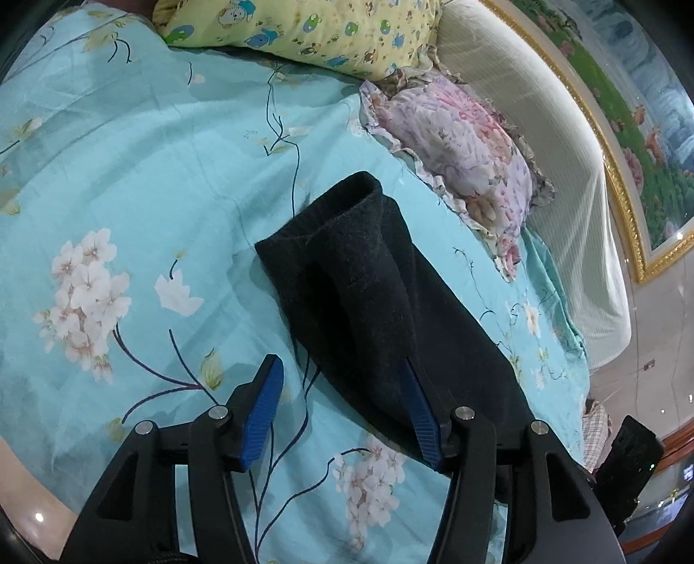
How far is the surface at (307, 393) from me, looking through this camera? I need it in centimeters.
14.0cm
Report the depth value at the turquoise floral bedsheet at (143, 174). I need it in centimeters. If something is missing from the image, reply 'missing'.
11.6cm
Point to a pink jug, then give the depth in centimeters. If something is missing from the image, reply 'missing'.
missing
